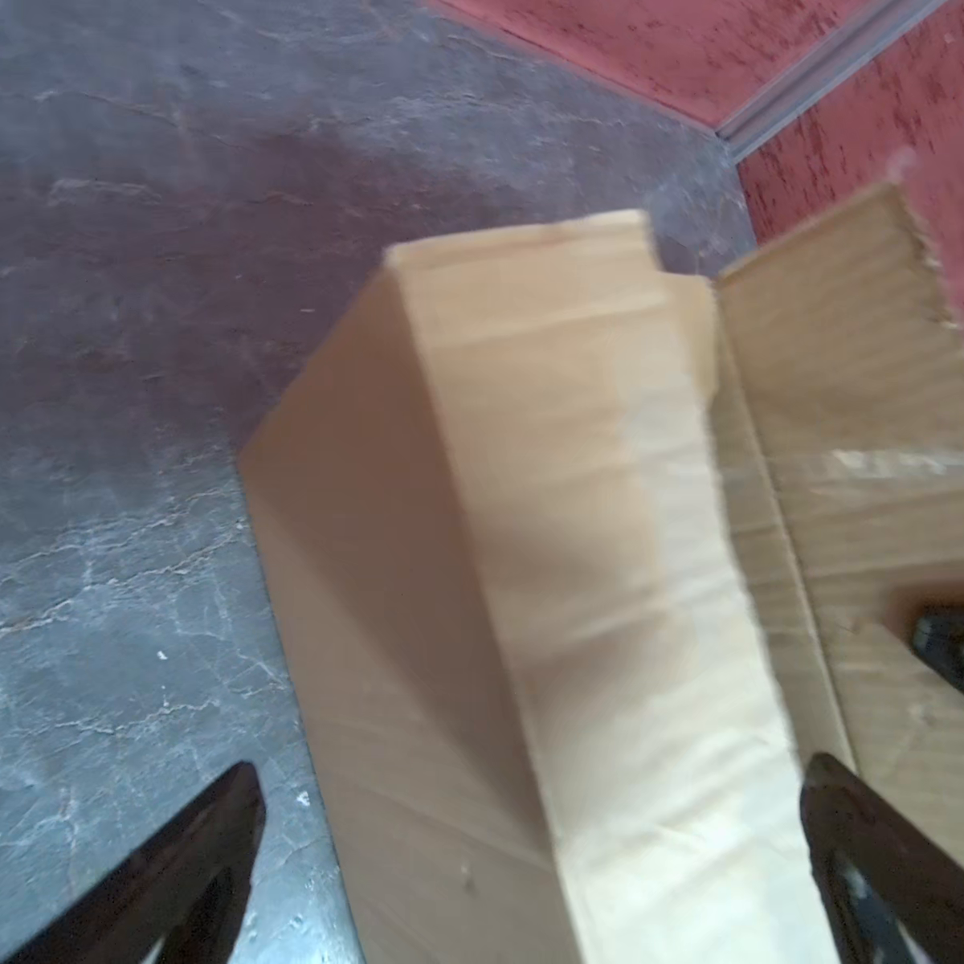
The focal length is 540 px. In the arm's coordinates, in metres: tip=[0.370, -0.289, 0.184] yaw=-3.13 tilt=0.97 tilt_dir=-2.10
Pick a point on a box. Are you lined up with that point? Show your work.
Box: pixel (524, 620)
Spot straight below the gripper: (270, 722)
Error right in the picture ~ 0.006 m
Error up in the picture ~ 0.028 m
Picture right, in the arm's axes = (cos(yaw), sin(yaw)) = (cos(-3.13), sin(-3.13)) = (-1.000, -0.012)
Picture up, in the arm's axes = (-sin(yaw), cos(yaw)) = (0.012, -1.000)
Move = error right * picture right + error up * picture up = 0.006 * (-1.000, -0.012) + 0.028 * (0.012, -1.000) = (-0.006, -0.028) m
Goal = tip + move = (0.370, -0.289) + (-0.006, -0.028) = (0.364, -0.317) m
Length of the move = sqrt((-0.006)**2 + (-0.028)**2) = 0.029 m
Lined up (within 0.02 m)? 0.029 >= 0.02, so no
